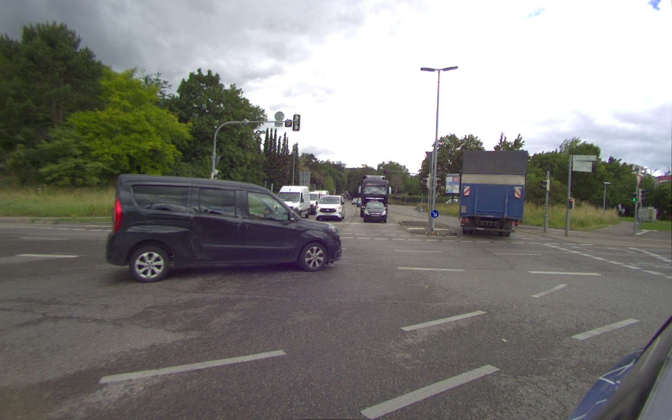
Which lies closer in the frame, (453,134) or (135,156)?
(135,156)

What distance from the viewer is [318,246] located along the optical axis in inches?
291

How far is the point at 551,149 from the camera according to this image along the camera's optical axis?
2453 inches

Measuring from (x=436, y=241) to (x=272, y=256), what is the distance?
834 cm

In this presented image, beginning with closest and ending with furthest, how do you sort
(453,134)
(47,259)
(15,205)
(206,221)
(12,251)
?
(206,221) → (47,259) → (12,251) → (15,205) → (453,134)

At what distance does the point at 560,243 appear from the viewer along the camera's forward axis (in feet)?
45.1

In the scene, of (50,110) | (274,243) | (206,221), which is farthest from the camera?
(50,110)

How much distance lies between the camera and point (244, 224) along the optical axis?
6.64 meters

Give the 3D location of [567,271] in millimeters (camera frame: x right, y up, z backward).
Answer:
(5361, -1424, -7905)

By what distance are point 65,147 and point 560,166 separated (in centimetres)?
5690

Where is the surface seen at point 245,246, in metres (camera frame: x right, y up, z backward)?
(-1.65, -0.76, -6.68)

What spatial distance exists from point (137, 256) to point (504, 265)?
797 centimetres

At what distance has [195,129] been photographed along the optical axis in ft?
147

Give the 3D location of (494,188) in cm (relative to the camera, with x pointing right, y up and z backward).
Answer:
(702, 71, -1494)

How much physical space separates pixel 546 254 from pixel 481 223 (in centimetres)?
512

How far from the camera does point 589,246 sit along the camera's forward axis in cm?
1271

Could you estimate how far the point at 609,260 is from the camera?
951cm

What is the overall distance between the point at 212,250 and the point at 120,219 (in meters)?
1.58

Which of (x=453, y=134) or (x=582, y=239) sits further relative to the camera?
(x=453, y=134)

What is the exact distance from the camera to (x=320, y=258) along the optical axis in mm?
7397

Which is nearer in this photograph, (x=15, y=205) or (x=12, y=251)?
(x=12, y=251)

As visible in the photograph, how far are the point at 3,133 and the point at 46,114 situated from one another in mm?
6146

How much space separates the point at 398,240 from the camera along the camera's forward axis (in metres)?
13.6
